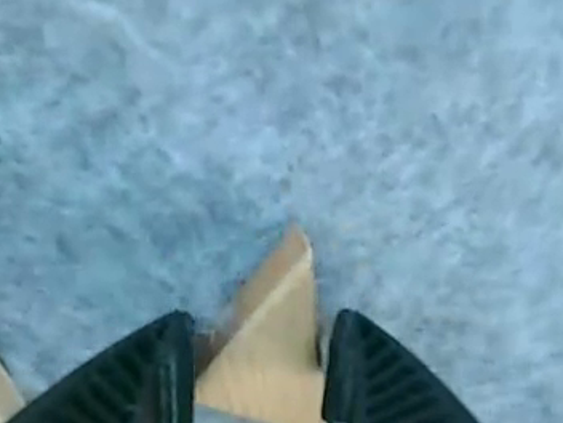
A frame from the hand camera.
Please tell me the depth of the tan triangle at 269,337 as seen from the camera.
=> 0.116 meters
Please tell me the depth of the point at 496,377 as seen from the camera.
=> 0.137 meters
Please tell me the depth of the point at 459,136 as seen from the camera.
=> 0.111 meters
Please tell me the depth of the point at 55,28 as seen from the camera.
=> 0.099 meters
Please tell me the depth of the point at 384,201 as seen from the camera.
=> 0.116 meters
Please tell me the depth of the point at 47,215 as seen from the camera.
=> 0.113 meters
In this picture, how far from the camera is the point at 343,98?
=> 0.107 meters
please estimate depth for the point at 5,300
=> 0.121 meters
